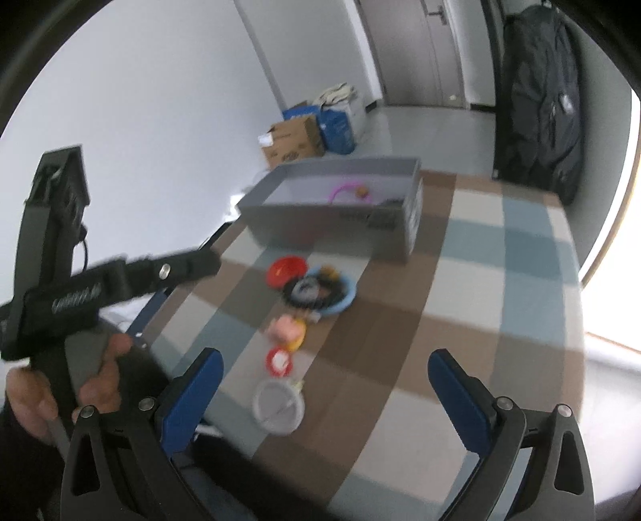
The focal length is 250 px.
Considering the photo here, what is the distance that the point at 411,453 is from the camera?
11.6 cm

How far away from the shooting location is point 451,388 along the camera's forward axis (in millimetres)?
78

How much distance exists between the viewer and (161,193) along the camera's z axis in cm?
80.2

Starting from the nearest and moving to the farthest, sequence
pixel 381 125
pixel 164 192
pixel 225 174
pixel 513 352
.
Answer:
1. pixel 513 352
2. pixel 164 192
3. pixel 225 174
4. pixel 381 125

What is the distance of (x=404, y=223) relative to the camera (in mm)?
178

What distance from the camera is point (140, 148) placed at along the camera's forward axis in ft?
2.141

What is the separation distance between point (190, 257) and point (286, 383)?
10.1 cm

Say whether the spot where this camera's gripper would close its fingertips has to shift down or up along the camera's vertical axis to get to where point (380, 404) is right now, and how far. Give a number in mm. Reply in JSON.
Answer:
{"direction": "down", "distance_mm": 45}

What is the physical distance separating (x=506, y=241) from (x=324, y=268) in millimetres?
182

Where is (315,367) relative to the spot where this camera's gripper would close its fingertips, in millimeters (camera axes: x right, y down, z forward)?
(-10, 29, 45)

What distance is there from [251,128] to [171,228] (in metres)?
0.633

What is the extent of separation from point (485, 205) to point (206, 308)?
13.13 inches

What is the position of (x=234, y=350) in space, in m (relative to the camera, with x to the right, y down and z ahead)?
(-0.083, 0.064, 0.201)

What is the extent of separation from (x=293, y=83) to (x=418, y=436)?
1.690m

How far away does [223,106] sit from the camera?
872 mm

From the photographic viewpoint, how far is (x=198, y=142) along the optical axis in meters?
0.853

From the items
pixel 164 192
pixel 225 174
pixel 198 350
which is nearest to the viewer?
pixel 198 350

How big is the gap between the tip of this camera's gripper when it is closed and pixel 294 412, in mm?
59

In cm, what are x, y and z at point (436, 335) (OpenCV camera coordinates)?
(7.9, 4.1, 16.3)

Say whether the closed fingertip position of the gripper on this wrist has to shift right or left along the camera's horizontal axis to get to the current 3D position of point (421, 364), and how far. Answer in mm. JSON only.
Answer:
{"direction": "right", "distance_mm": 63}

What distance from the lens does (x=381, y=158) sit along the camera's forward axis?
23.4 cm

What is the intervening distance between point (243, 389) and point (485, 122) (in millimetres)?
2214

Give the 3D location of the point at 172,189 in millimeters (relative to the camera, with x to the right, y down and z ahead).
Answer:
(-648, -374, 837)

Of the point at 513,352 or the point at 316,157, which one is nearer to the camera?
the point at 513,352

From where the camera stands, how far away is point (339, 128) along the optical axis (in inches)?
47.61

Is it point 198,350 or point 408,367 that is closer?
point 408,367

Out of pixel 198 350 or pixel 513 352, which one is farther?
pixel 198 350
